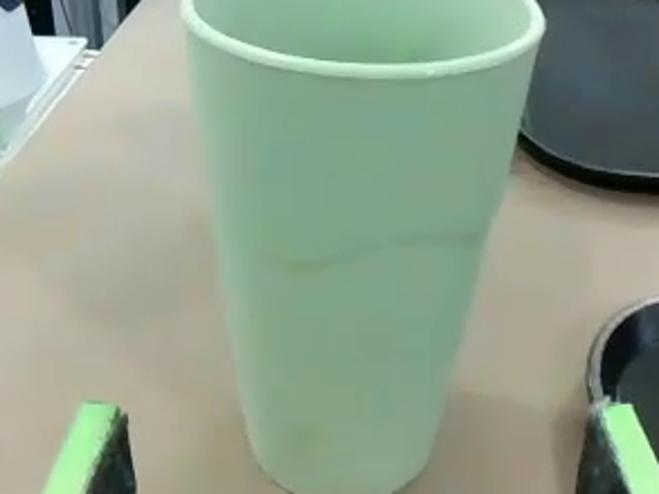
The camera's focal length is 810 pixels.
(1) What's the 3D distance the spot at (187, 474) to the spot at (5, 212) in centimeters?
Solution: approximately 19.0 cm
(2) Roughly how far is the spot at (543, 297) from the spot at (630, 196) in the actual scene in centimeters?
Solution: approximately 10.5 cm
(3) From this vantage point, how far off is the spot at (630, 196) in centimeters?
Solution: approximately 41.5 cm
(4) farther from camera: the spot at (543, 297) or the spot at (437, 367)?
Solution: the spot at (543, 297)
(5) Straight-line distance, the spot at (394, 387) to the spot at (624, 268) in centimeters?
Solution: approximately 19.0 cm
